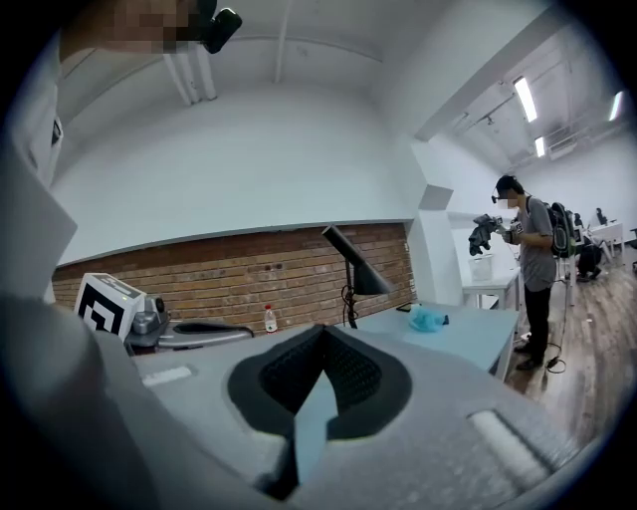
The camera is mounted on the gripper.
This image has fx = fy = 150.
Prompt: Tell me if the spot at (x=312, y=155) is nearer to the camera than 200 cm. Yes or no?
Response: yes

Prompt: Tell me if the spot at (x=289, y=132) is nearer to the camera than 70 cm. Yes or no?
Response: no

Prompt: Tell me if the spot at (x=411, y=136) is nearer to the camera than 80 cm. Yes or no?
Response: no

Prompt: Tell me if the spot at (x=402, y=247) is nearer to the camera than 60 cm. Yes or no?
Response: no

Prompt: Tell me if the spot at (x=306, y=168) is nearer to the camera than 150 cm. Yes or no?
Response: yes

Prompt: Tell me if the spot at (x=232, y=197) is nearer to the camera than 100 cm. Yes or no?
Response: yes

